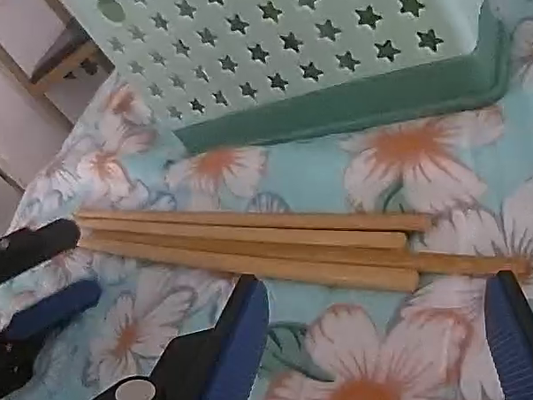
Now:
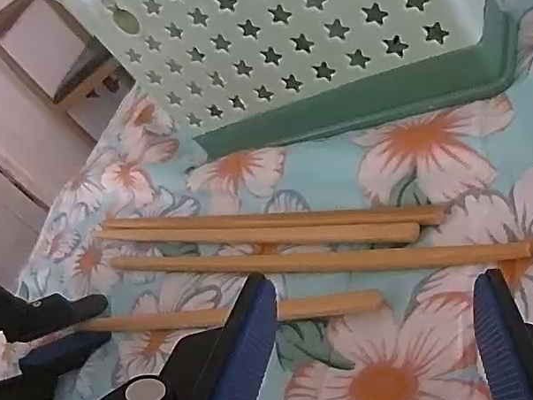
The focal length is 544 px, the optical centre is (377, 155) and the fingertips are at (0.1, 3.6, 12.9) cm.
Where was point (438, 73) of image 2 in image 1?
[429, 81]
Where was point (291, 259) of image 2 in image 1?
[271, 264]
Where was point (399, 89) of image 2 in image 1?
[388, 95]
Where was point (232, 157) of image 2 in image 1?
[213, 154]
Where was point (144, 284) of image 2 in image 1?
[119, 281]
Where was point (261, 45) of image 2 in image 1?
[248, 41]
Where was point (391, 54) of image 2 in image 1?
[381, 58]
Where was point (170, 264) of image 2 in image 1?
[145, 261]
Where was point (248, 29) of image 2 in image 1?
[236, 24]
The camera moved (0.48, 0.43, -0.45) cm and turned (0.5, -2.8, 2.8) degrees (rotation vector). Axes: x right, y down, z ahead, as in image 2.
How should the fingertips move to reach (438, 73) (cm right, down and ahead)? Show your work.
Match in image 1: (429, 81)
Lens distortion: small
Corrected for the turn = (429, 81) rotated by (-0.5, 2.8, -2.8) degrees = (452, 82)
Disparity in x = 452 - 438 = 14 px
Pixels from centre = 452 - 377 = 75 px
Depth = (focal length × move right - pixels from centre × move ahead) / disparity = (544 × 0.48 - 75 × (-0.45)) / 14 = (261.12 - (-33.75)) / 14 = 294.87 / 14 = 21.1 cm
Right of the camera = (x - centre x) × depth / focal length = (438 - 377) × 21.1 / 544 = 2.4 cm
Down from the camera = (y - centre y) × depth / focal length = (73 - 155) × 21.1 / 544 = -3.2 cm
From the fingertips = (right, down, depth) - fingertips = (2.4, -3.2, 21.1) - (0.1, 3.6, 12.9) = (2.3, -6.8, 8.2) cm
Between the fingers? no
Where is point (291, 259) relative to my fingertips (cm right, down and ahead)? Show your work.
Match in image 1: (271, 264)
Lens distortion: too large to triangulate
Estimated depth ≈ 20.2 cm
Right of the camera = (x - centre x) × depth / focal length = (291 - 377) × 20.2 / 544 = -3.2 cm
Down from the camera = (y - centre y) × depth / focal length = (259 - 155) × 20.2 / 544 = 3.9 cm
From the fingertips = (right, down, depth) - fingertips = (-3.2, 3.9, 20.2) - (0.1, 3.6, 12.9) = (-3.3, 0.3, 7.3) cm
Between the fingers? no
